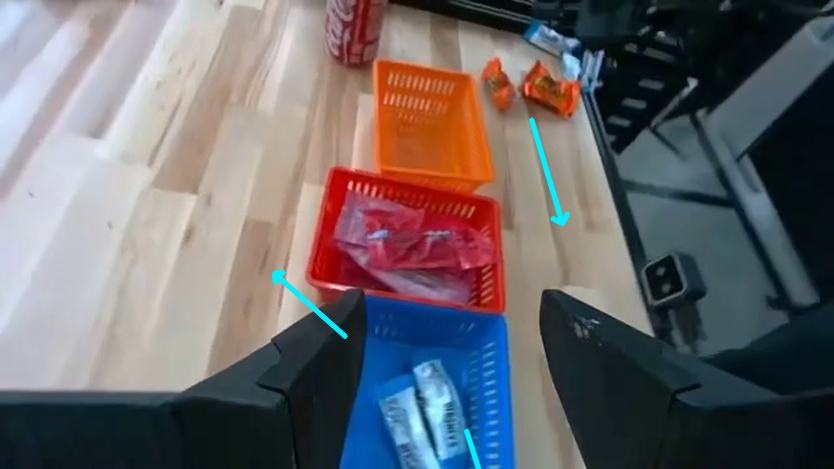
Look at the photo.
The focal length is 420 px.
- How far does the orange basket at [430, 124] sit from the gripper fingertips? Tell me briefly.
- Straight-line range from the fingertips to the orange basket at [430, 124]: 416 mm.
